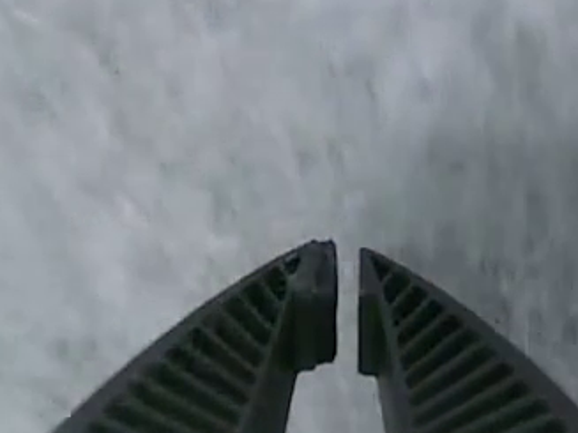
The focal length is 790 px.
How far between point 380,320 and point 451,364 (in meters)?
0.015

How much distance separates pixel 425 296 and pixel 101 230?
8.1 centimetres

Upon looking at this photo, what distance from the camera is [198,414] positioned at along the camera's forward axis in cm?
9.6

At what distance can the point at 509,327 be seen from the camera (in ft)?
0.507

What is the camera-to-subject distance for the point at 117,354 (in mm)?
170

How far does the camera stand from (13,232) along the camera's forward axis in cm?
17.7

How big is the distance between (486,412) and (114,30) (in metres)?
0.121

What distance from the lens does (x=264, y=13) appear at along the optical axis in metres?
0.172

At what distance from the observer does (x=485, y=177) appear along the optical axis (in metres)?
0.158

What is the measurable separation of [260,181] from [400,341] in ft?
0.210

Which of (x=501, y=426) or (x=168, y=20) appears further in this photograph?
(x=168, y=20)

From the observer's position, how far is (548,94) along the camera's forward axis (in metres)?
0.158

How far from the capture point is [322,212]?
16.4 centimetres

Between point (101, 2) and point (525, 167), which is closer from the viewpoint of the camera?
point (525, 167)

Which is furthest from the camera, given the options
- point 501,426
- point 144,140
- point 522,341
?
point 144,140

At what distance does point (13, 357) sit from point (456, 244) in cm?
9.2

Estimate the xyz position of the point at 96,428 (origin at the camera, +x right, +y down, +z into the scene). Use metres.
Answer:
(-0.021, 0.023, 0.094)

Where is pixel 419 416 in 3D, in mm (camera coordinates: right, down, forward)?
(16, 24, 97)

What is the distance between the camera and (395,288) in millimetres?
124

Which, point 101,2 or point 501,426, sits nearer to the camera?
point 501,426

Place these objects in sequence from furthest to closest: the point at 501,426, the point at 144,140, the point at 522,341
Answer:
the point at 144,140, the point at 522,341, the point at 501,426

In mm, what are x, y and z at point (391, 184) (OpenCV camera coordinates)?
(21, -6, 162)

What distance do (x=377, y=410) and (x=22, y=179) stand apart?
0.089m
